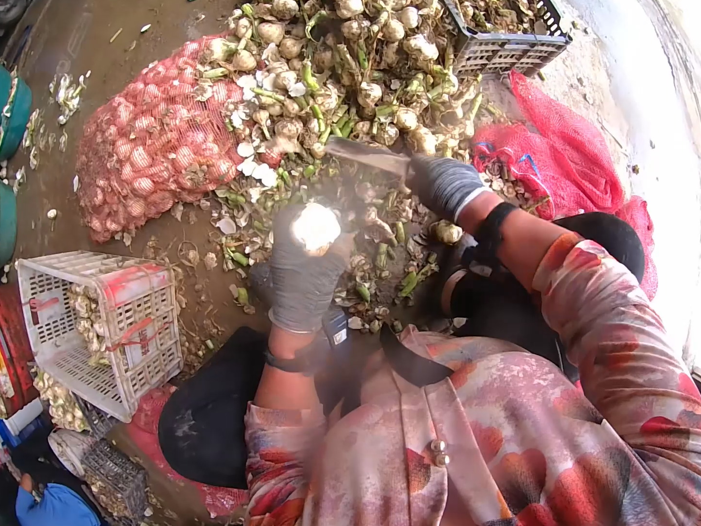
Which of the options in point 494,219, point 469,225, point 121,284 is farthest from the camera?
point 121,284

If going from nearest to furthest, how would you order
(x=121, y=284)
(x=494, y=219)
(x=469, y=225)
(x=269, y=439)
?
(x=269, y=439) → (x=494, y=219) → (x=469, y=225) → (x=121, y=284)

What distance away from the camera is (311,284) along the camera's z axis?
305mm

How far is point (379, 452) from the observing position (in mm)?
197

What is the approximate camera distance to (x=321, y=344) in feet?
1.131

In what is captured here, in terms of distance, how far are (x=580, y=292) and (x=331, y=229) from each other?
0.877 ft

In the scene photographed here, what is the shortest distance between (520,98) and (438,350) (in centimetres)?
65.1

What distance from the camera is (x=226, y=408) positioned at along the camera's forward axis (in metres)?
0.342

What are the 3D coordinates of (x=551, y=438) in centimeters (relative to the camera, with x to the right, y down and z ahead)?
(13.5, 11.9, 14.0)

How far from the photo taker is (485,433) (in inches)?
6.86

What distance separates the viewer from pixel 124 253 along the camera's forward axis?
2.287 feet

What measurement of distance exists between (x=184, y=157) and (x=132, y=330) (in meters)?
0.393

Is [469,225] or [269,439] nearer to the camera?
[269,439]

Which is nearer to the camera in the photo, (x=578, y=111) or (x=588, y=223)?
(x=588, y=223)

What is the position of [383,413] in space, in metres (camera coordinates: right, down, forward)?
(0.028, 0.131, 0.234)

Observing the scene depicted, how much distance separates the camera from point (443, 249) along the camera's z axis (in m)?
0.661

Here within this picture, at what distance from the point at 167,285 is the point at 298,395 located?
577 mm

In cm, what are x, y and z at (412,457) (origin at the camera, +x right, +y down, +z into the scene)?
(4.5, 14.3, 18.2)

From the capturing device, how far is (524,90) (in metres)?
0.543

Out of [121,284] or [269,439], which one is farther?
[121,284]

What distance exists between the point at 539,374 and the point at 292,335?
0.253 metres

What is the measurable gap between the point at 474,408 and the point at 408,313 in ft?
1.661

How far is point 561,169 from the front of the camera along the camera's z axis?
0.597 meters
